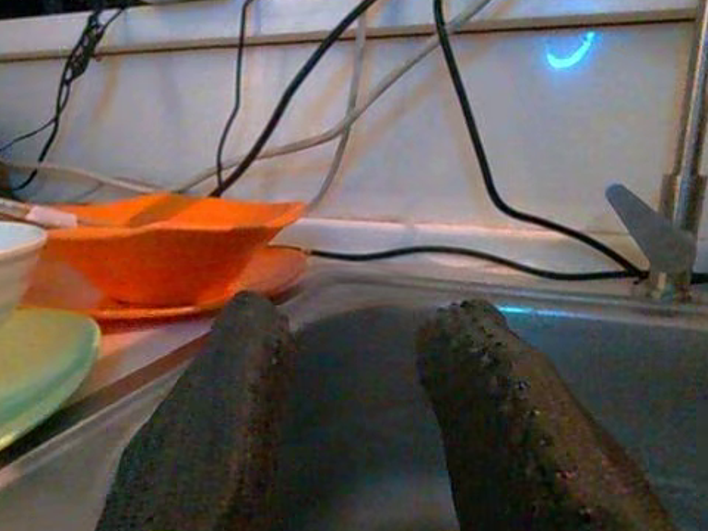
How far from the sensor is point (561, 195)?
19.45 inches

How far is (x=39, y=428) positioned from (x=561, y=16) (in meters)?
0.438

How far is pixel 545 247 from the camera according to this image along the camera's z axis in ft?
1.627

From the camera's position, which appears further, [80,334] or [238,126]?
[238,126]

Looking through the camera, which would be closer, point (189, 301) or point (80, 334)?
point (80, 334)

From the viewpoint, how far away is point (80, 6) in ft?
2.233

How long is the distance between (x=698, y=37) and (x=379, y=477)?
14.61 inches

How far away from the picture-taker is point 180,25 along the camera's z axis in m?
0.557

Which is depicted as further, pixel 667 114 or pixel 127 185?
pixel 127 185

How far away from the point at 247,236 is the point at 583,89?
11.44 inches

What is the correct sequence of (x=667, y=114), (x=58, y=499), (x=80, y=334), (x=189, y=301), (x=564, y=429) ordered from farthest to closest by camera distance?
(x=667, y=114) > (x=189, y=301) > (x=80, y=334) > (x=58, y=499) > (x=564, y=429)

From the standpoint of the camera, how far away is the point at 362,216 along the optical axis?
55.5cm

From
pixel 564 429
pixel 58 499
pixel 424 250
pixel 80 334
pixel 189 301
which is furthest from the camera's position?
pixel 424 250

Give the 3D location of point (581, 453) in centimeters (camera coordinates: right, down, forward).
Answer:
(2.5, 2.1, 6.6)

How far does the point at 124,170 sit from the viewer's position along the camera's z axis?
622mm

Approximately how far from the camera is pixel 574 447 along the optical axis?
66 mm

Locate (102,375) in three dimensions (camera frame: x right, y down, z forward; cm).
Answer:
(-12.3, 5.4, 28.2)

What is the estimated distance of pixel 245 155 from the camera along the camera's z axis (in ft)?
1.824

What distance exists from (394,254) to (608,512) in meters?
0.481

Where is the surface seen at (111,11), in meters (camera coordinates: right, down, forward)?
(-0.240, -0.251, 0.575)

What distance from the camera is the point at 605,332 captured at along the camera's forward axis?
41.7cm

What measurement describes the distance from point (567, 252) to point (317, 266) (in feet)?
0.675

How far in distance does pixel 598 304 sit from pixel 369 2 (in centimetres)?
28.6
